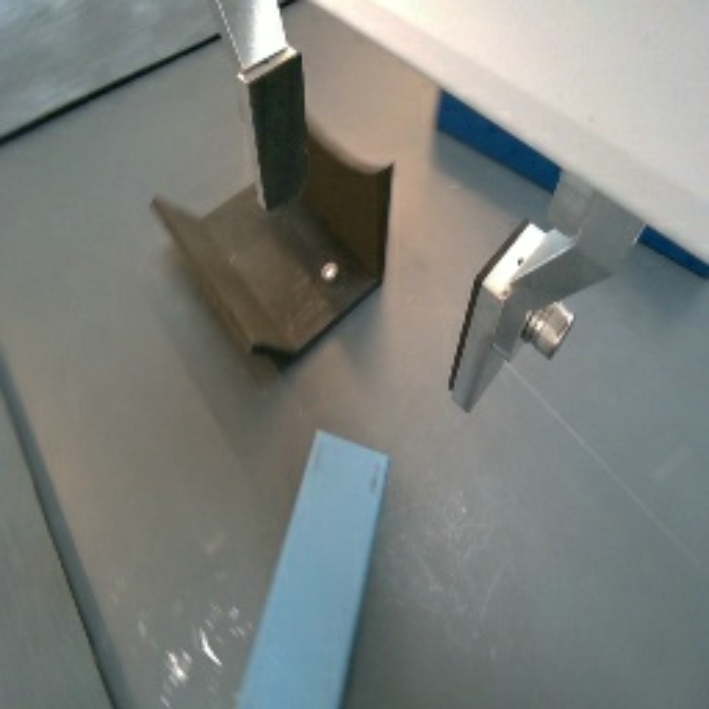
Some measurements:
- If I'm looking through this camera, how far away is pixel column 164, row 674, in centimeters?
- 20.1 centimeters.
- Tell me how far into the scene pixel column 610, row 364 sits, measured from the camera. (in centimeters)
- 27.5 centimeters.
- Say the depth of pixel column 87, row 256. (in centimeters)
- 31.5 centimeters.
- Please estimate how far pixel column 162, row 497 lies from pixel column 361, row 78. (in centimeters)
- 33.5 centimeters.
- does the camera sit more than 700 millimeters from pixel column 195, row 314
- No.
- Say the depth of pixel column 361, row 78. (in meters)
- 0.415 meters.
